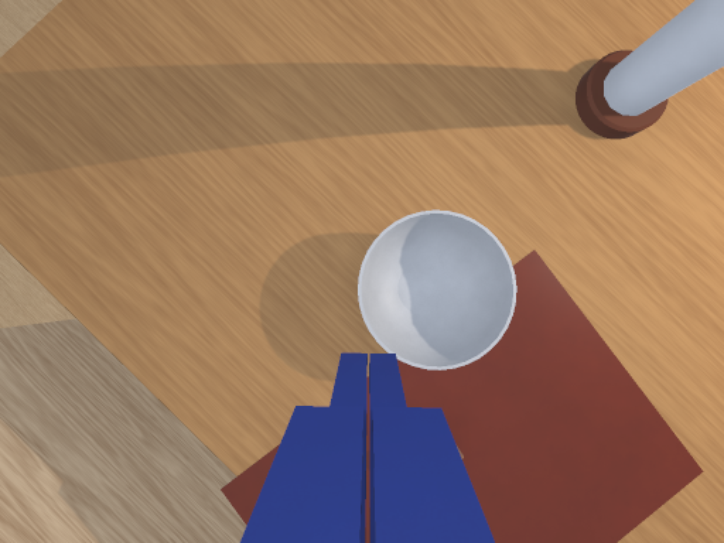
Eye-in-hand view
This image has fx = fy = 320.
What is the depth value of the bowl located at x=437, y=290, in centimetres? 34.3
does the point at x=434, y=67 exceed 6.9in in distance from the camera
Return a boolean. True
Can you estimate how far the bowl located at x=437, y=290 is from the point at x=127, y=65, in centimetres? 41.8
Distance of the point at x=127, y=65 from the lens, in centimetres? 35.0
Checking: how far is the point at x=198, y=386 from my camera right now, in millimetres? 339
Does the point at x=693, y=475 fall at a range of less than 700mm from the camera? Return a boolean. True
